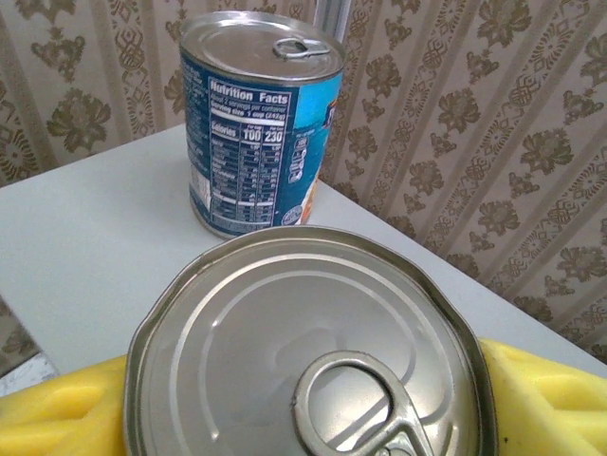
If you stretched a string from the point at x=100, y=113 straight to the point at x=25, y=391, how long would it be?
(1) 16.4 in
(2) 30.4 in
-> 1
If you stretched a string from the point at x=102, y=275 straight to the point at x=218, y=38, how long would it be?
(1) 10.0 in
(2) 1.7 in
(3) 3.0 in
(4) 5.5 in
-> 4
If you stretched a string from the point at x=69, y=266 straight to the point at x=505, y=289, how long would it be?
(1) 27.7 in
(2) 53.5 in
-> 1
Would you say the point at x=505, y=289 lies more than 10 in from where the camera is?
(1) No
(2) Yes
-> 2
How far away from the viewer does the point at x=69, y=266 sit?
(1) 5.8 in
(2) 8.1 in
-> 2
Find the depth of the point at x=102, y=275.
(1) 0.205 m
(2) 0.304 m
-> 1
